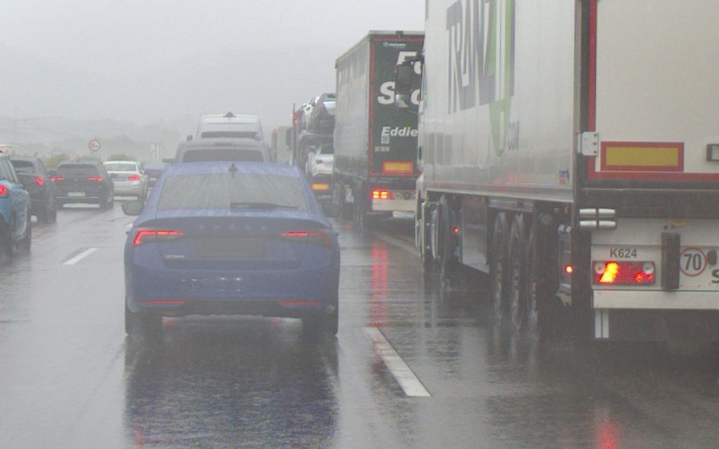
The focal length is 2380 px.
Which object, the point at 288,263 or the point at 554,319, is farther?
the point at 288,263

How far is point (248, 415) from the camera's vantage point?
18.4 m

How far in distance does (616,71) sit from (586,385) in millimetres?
2090

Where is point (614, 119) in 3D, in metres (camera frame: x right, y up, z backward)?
(1.70, 0.70, -15.98)

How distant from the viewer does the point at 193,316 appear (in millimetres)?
18628

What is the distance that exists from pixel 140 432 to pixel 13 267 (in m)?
16.3

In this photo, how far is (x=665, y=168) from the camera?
1598 cm

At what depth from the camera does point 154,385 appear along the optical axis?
18.5 metres

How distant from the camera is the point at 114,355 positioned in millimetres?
18409

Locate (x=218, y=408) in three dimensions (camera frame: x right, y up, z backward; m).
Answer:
(-1.09, -1.42, -18.49)

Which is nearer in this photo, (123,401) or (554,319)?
(554,319)

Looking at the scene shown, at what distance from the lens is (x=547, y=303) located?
634 inches

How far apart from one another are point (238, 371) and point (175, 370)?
49 cm

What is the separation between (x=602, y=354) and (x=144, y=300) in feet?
13.7

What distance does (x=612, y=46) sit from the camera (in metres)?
15.8

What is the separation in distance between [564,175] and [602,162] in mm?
277

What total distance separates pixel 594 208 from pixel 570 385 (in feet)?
3.90

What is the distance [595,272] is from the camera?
16.1m

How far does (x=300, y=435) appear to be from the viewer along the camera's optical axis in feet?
60.5

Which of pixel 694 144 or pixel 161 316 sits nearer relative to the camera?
pixel 694 144

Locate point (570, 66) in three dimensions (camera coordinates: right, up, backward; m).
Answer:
(1.41, 1.05, -16.01)
